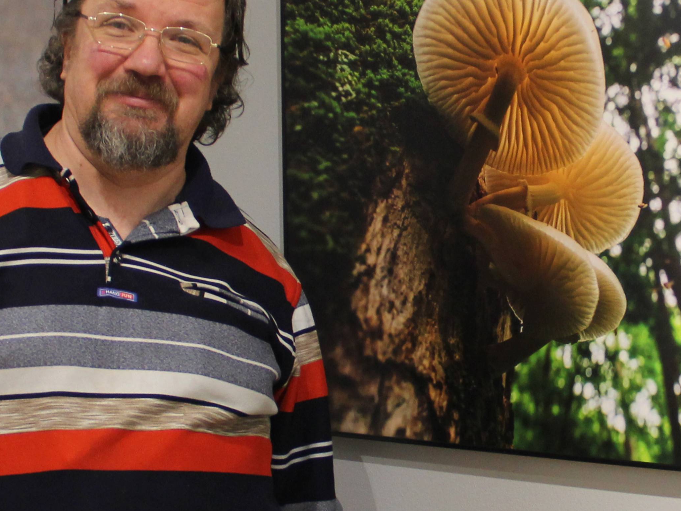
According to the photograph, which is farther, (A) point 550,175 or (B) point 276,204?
(B) point 276,204

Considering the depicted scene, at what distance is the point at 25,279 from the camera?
120 centimetres

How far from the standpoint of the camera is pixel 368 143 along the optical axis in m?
1.55

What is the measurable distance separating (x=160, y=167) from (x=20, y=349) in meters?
0.26

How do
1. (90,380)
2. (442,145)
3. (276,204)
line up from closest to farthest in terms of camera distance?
(90,380) → (442,145) → (276,204)

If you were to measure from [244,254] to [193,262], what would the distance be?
0.28 feet

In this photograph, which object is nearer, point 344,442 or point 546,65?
point 546,65

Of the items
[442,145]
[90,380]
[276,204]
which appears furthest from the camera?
[276,204]

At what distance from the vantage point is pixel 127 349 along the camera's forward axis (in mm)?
1204

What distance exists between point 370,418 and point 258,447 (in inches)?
12.2

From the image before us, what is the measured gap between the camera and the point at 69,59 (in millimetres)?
1338

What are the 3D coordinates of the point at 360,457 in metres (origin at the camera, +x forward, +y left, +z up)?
(1.62, -0.03, -0.29)

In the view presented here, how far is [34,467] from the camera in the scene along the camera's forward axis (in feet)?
3.79

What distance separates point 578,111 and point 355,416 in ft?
1.78

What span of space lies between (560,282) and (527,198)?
112 millimetres

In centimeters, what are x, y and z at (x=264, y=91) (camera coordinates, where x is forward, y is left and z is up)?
(174, 12, 26)

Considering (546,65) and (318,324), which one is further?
(318,324)

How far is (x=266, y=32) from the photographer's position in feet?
5.68

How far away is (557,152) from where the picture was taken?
1356mm

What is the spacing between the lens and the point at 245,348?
1.28 m

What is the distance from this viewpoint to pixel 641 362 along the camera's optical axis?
1.30 m

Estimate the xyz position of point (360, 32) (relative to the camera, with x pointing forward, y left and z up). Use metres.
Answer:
(1.56, -0.03, 0.32)

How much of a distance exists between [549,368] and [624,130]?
1.01 feet
